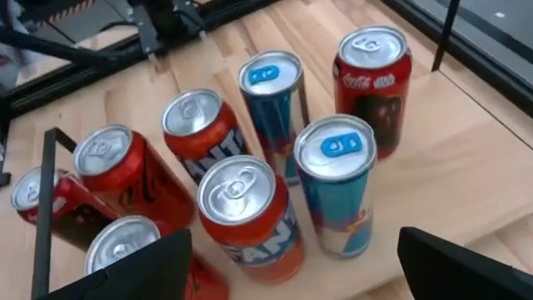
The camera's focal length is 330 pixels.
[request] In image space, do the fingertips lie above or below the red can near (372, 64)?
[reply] Below
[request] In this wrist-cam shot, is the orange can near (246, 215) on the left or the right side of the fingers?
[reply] Left
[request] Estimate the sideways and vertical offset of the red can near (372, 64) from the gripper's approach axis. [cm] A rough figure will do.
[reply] Right 7 cm, up 5 cm
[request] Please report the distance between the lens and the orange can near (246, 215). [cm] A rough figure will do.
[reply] 21 cm
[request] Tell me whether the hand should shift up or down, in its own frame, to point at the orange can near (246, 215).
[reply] Down
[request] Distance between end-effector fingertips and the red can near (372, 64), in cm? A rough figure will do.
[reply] 20 cm
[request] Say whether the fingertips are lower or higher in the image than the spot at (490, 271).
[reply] Higher
